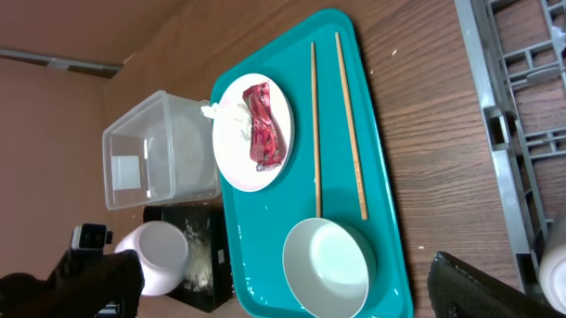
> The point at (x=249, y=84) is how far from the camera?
480 millimetres.
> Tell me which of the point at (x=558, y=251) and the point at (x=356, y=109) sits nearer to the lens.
The point at (x=558, y=251).
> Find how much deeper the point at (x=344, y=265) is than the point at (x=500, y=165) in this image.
184 millimetres.
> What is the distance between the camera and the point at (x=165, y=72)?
709 millimetres.
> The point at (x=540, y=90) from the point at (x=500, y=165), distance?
122 millimetres.
